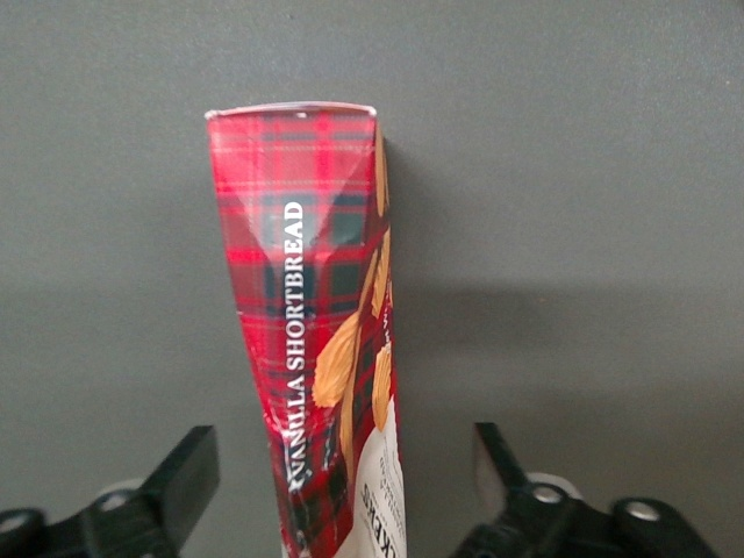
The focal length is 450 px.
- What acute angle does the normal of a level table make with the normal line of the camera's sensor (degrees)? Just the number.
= 12
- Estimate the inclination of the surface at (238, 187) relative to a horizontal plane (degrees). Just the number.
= 12
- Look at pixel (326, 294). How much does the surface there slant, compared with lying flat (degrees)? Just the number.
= 30
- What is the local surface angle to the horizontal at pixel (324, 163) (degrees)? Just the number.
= 20
